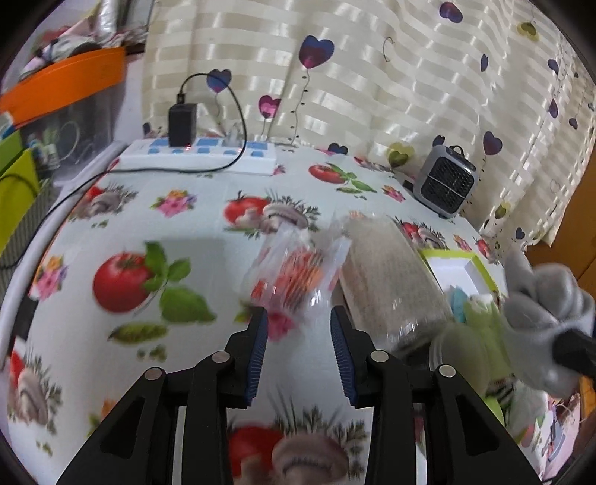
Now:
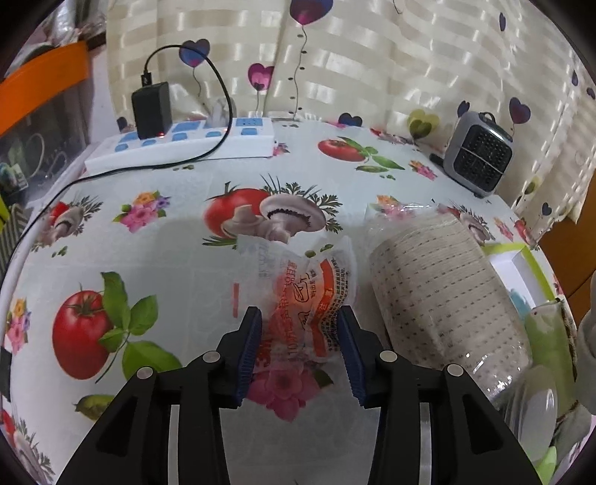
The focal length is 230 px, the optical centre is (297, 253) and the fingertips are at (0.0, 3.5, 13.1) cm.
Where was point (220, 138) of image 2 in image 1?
[235, 157]
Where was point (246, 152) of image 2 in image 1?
[253, 170]
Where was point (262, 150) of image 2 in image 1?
[265, 169]
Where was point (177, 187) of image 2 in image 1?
[201, 189]
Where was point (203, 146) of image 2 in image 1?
[222, 160]
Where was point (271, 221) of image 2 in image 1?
[270, 220]
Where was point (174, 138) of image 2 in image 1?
[199, 151]
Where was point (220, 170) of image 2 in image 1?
[234, 181]
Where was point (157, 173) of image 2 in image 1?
[184, 176]
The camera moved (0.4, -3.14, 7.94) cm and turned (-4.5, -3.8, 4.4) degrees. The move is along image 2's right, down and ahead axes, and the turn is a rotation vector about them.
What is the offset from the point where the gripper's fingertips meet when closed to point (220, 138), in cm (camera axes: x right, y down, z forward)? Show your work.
In image 1: (235, 157)
Lens distortion: too large to triangulate
Depth by eye ~ 22.5 cm
Right of the camera ~ -8.6 cm
Down from the camera ~ -12.9 cm
From the fingertips = (right, down, depth) - fingertips = (-8.6, -12.9, 22.5) - (0.0, 3.5, 13.1) = (-8.6, -16.4, 9.4) cm
Would the fingertips close on that exact spot? no
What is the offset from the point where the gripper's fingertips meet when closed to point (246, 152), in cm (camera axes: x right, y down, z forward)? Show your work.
In image 1: (253, 170)
Lens distortion: too large to triangulate
Depth by eye ~ 24.0 cm
Right of the camera ~ -5.9 cm
Down from the camera ~ -11.5 cm
From the fingertips = (right, down, depth) - fingertips = (-5.9, -11.5, 24.0) - (0.0, 3.5, 13.1) = (-5.9, -15.0, 10.9) cm
Would the fingertips close on that exact spot? no
